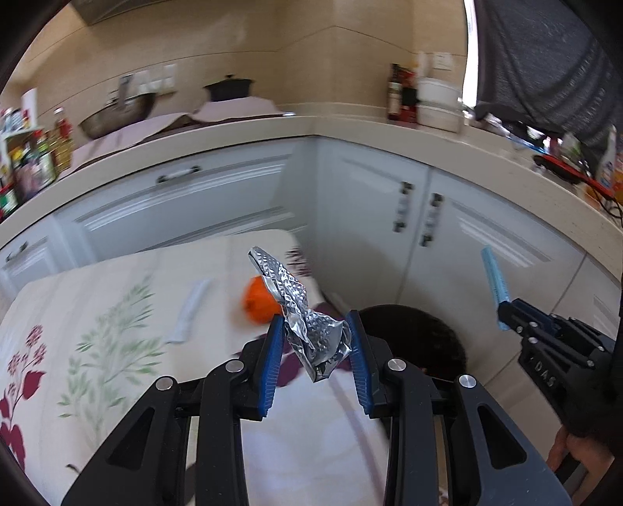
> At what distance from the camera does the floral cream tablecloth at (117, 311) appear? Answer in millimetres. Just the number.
243
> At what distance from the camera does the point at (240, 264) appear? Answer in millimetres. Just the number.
333
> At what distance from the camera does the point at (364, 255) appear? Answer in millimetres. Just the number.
688
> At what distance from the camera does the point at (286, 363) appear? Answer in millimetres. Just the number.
210
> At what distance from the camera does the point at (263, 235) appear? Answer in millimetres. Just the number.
400
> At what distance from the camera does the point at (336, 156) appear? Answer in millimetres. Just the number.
637
